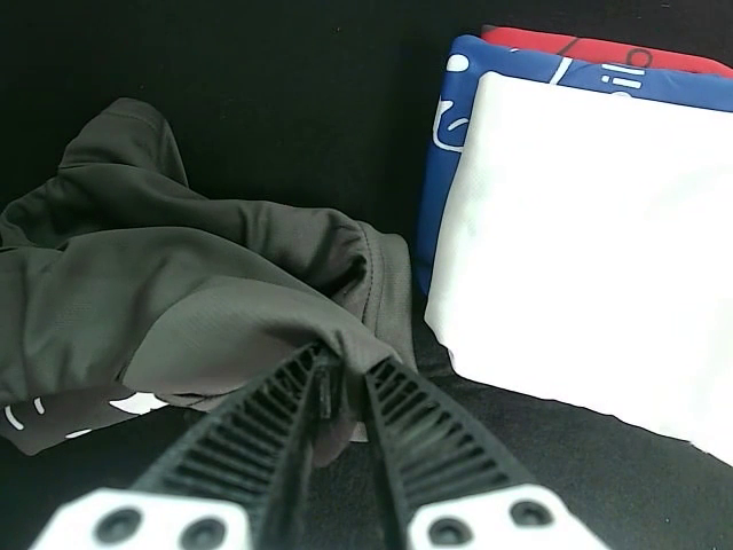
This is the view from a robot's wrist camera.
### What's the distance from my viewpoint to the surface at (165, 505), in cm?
7.6 cm

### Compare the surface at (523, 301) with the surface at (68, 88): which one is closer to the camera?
The surface at (523, 301)

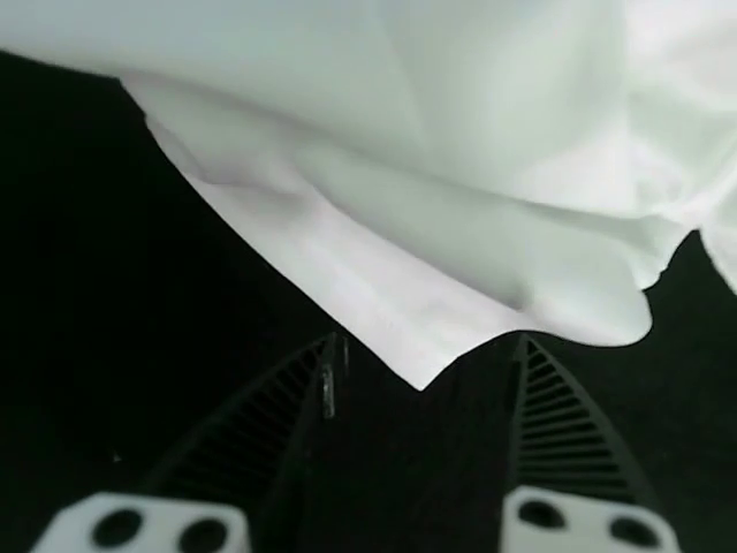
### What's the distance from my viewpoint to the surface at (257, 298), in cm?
17.4 cm

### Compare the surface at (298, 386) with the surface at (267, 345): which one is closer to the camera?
The surface at (298, 386)

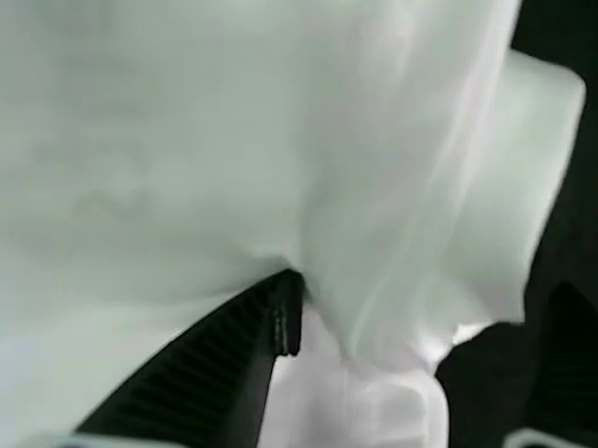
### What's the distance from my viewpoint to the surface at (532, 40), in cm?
10.6 cm

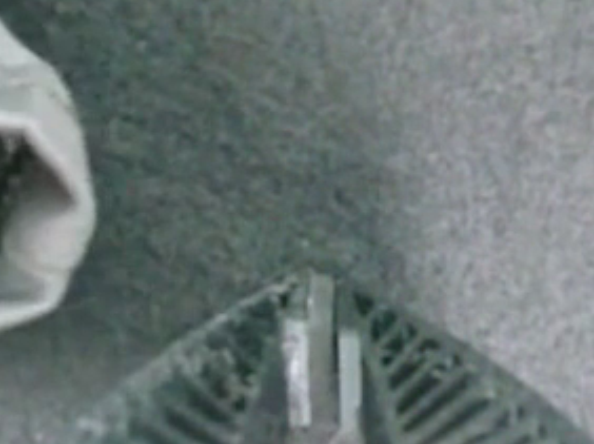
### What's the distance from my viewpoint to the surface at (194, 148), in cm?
13.2 cm

